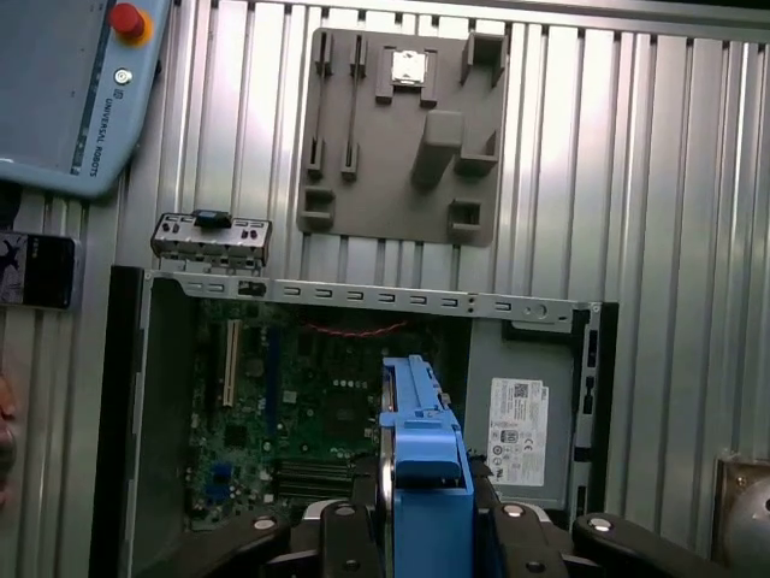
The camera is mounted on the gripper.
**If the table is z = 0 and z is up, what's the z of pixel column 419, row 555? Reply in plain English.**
Measured up from the table, pixel column 419, row 555 is at 15.1 in.

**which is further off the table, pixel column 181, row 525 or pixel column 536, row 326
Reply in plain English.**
Of pixel column 181, row 525 and pixel column 536, row 326, pixel column 536, row 326 is higher.

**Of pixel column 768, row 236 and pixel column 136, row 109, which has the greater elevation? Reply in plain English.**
The one that's higher is pixel column 136, row 109.

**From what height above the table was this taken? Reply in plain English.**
The lens's height over the table is 19.9 in.

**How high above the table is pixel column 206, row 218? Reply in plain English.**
Pixel column 206, row 218 is 5.5 in above the table.

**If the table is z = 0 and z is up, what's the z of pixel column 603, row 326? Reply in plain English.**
Relative to the table, the height of pixel column 603, row 326 is 6.7 in.

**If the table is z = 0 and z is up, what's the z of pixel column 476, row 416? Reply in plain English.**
Measured up from the table, pixel column 476, row 416 is at 6.2 in.

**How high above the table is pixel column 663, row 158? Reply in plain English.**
Measured up from the table, pixel column 663, row 158 is at 0.0 in.

